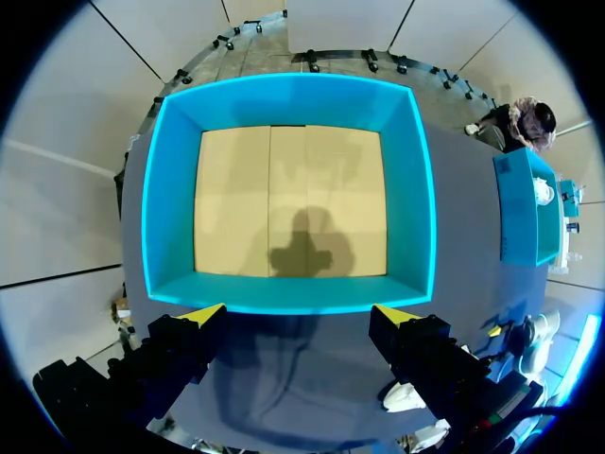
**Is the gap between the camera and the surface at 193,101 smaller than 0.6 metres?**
Yes

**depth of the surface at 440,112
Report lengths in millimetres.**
1137 millimetres

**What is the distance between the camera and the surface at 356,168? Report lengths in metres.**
0.340 metres

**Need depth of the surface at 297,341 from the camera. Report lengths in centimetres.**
34.3 centimetres

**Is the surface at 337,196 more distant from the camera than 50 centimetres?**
No

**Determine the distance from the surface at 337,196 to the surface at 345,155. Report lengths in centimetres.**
7.9 centimetres

